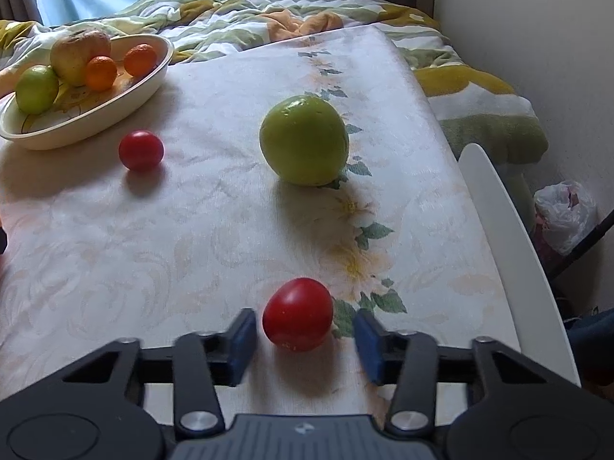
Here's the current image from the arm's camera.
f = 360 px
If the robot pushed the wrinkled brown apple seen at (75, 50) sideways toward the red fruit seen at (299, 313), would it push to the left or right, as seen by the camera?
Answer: Right.
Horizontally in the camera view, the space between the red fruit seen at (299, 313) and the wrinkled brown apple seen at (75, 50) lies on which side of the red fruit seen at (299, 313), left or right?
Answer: Left.
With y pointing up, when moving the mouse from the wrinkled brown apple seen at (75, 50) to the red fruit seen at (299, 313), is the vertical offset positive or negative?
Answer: Negative.
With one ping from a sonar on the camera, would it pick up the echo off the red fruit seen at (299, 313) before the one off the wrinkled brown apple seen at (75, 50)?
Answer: Yes.
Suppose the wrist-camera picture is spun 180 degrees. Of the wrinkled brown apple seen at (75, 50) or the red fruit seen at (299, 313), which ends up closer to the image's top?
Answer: The red fruit.
